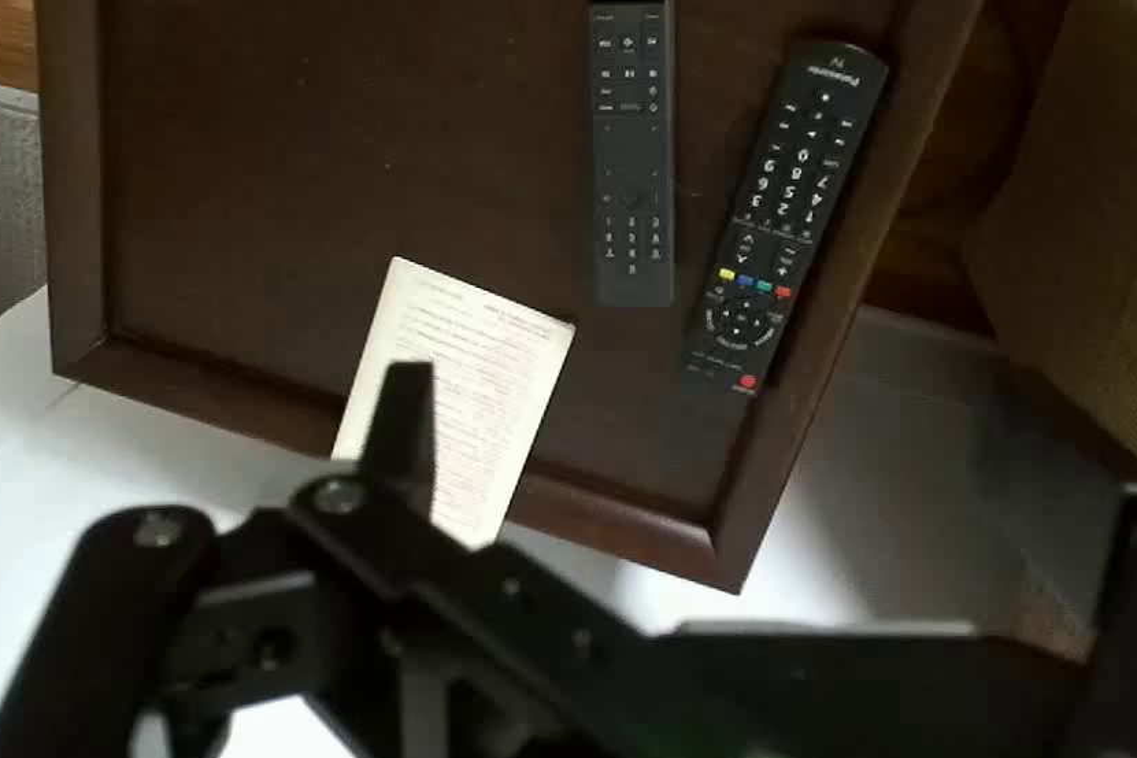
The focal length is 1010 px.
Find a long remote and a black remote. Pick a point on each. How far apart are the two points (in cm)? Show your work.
Long remote: at (782, 217), depth ≈ 53.6 cm
Black remote: at (636, 152), depth ≈ 54.6 cm
Gap in the image plane ≈ 8.5 cm
Depth gap = 54.6 − 53.6 = 1.0 cm
Distance = √(gap in the image plane² + depth gap²) = √(8.5² + 1.0²) = 8.6 cm
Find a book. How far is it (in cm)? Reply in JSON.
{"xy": [499, 385], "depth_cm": 64.3}
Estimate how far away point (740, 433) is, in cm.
62.8
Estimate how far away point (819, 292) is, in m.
0.551
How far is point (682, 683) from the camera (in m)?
0.078
